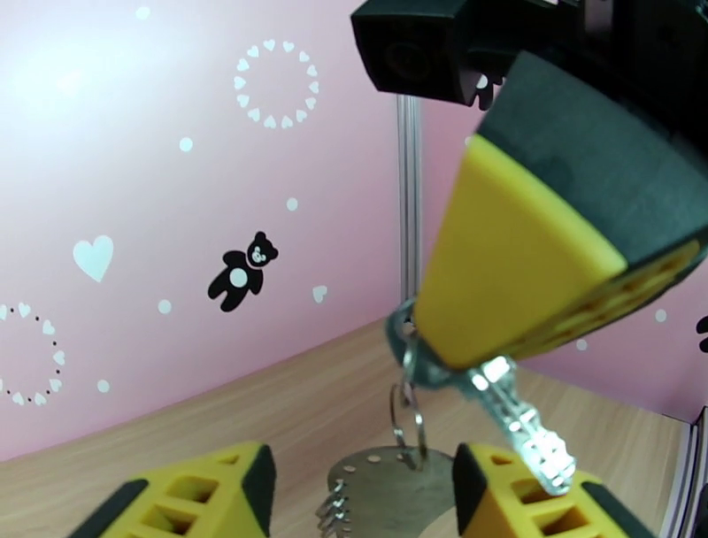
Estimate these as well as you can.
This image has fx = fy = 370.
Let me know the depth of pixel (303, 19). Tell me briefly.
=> Measured from the camera, pixel (303, 19) is 583 mm away.
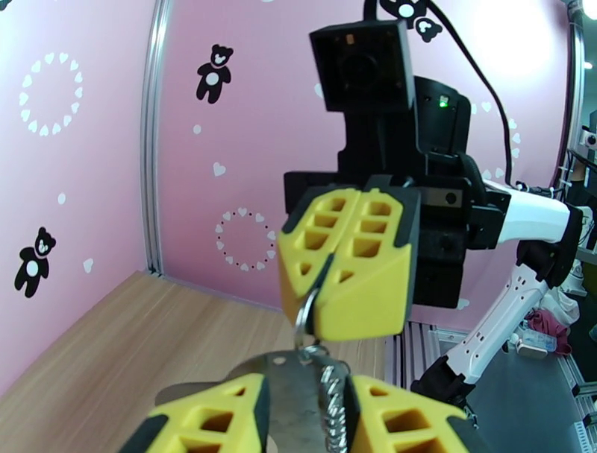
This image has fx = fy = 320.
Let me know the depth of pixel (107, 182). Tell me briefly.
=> Measured from the camera, pixel (107, 182) is 648 mm away.
